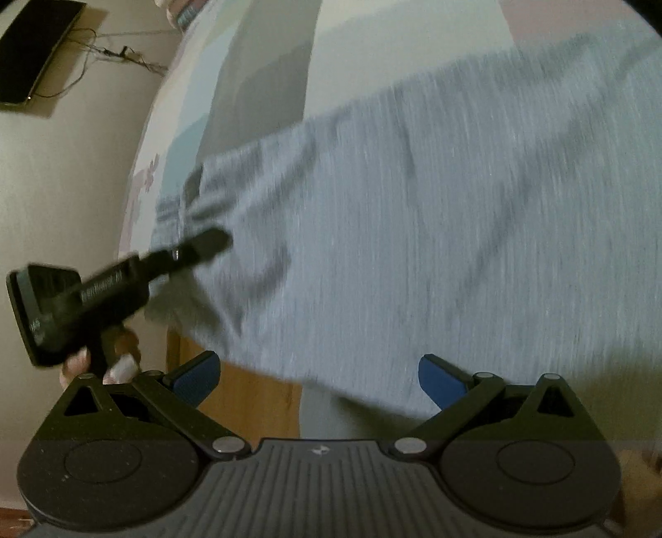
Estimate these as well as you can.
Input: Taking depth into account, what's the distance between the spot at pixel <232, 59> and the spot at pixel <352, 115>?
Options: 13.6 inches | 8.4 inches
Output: 13.6 inches
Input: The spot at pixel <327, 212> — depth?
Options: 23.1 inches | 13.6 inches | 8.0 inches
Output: 8.0 inches
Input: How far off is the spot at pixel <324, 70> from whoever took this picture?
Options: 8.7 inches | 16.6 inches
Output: 8.7 inches
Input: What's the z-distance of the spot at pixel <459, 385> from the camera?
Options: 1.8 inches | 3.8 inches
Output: 3.8 inches
